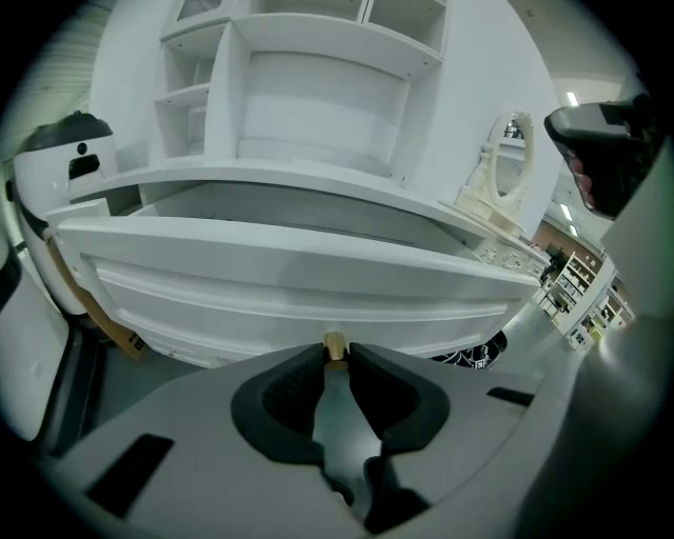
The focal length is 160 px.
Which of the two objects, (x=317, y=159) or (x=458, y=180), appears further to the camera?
(x=458, y=180)

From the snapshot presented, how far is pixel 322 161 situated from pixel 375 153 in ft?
0.826

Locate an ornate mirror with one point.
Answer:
[511,174]

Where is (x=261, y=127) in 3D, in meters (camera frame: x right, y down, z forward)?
(-0.320, -0.606, 0.526)

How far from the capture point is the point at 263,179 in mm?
155

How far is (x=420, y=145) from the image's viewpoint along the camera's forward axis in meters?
0.470

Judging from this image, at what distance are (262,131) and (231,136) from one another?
13.9 cm

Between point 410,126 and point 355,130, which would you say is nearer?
point 410,126

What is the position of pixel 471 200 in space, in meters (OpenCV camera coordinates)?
(0.782, -0.385, 0.720)

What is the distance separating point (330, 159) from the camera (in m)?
0.637

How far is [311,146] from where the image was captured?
600 millimetres

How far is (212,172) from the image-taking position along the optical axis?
138mm

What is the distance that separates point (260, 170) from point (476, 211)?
3.544 ft

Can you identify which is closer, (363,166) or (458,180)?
(363,166)

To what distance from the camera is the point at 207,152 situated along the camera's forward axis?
383mm

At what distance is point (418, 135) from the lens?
471 mm

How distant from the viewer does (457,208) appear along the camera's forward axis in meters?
0.703

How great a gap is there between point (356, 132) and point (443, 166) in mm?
528
